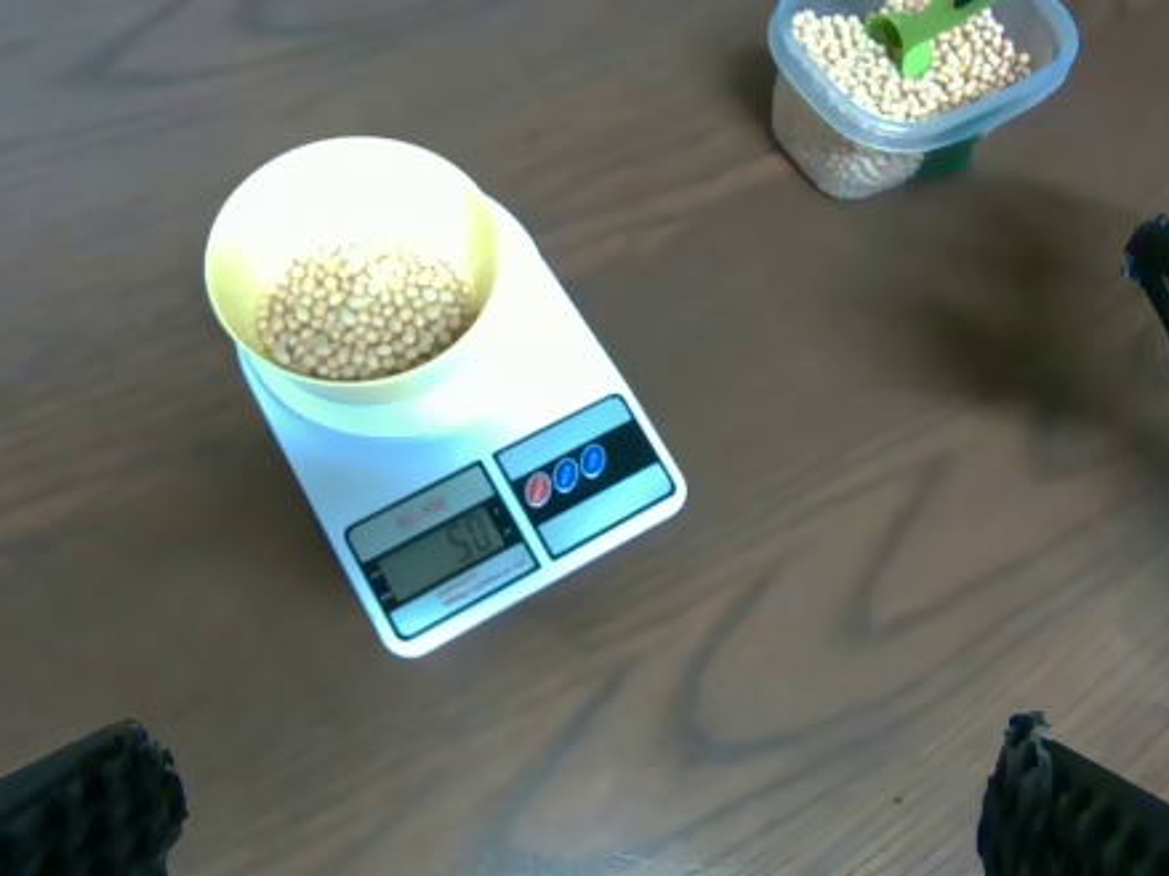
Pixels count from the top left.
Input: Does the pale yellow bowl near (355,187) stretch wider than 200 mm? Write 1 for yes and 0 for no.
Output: 0
